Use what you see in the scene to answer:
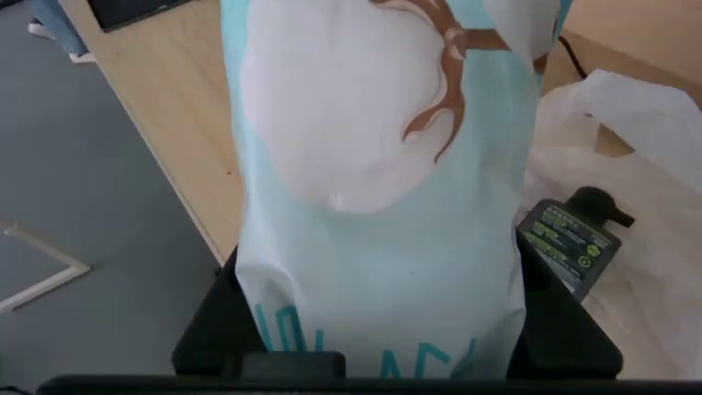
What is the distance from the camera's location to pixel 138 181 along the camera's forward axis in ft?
5.16

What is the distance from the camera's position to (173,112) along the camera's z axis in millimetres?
442

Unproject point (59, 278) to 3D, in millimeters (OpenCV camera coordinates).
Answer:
(-1076, 307, 1335)

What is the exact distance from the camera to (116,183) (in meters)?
1.57

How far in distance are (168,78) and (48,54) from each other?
8.000ft

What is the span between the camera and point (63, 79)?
205.1 cm

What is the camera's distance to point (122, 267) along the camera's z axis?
4.426ft

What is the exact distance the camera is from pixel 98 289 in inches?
51.57

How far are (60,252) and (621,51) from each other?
1752 millimetres

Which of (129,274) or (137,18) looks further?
(129,274)

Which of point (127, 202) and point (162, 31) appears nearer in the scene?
point (162, 31)

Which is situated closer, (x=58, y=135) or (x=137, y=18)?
(x=137, y=18)

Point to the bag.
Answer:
[647, 143]

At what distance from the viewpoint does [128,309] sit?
1.26 meters

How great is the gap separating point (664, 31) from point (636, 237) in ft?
0.86

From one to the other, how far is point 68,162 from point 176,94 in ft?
5.31

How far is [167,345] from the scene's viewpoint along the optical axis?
1174 millimetres

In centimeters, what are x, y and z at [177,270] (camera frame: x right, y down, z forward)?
(-63.3, 27.5, 132.7)

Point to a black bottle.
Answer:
(570, 247)
